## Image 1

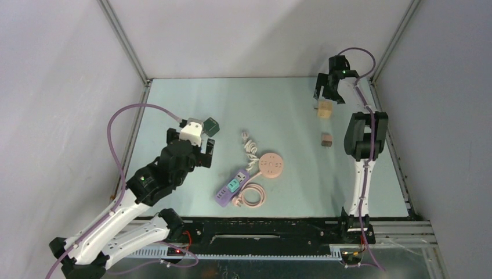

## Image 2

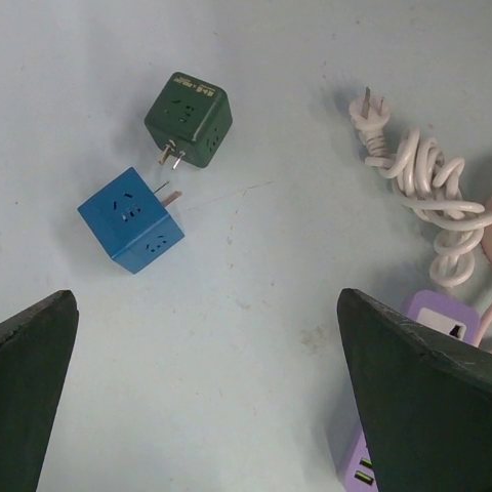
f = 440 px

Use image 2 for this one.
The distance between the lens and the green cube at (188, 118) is 14.7 inches.
